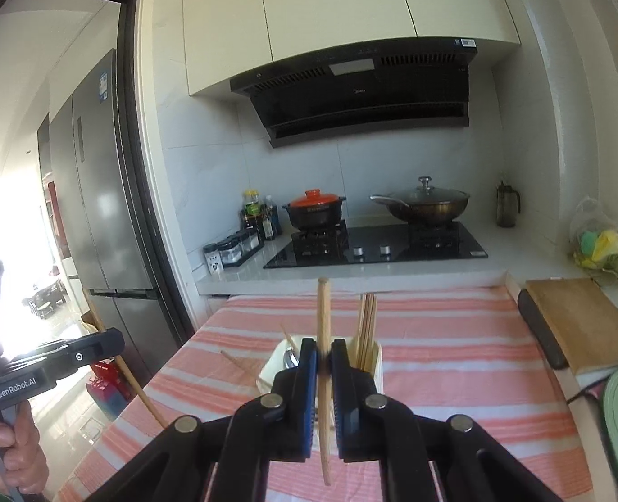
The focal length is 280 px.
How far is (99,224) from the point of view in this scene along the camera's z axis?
985mm

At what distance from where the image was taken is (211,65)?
86.2 cm

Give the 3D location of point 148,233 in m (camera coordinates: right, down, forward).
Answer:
(-0.564, -0.069, 0.856)

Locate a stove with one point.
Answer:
(381, 245)

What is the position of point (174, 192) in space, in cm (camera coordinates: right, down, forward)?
(-47.5, -21.4, 88.9)

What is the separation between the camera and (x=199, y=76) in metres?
0.89

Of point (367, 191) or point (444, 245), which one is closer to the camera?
point (444, 245)

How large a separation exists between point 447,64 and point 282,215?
1.04 metres

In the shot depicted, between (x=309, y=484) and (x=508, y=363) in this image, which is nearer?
(x=309, y=484)

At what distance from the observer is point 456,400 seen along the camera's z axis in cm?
36.0

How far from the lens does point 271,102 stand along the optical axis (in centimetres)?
103.6

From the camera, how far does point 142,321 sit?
3.592 feet

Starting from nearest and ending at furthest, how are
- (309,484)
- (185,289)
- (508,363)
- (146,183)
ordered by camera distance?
(309,484) → (508,363) → (146,183) → (185,289)

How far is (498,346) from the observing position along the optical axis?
44.2 cm

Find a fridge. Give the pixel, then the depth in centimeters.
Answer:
(102, 187), 90.3 centimeters

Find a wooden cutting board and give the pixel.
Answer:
(583, 322)

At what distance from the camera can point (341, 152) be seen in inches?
47.91

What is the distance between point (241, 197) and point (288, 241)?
339 mm

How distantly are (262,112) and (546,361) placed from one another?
4.149 feet

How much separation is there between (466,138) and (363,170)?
50.8 centimetres
